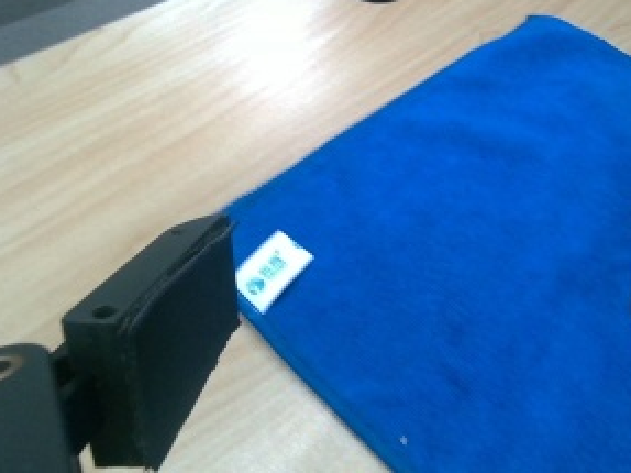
### How far does the white tag located at (280, 258) extend at its longest?
3.2 cm

### Please determine how far apart the white tag located at (280, 258) and the blue microfibre cloth located at (451, 324) are.
8.2 cm

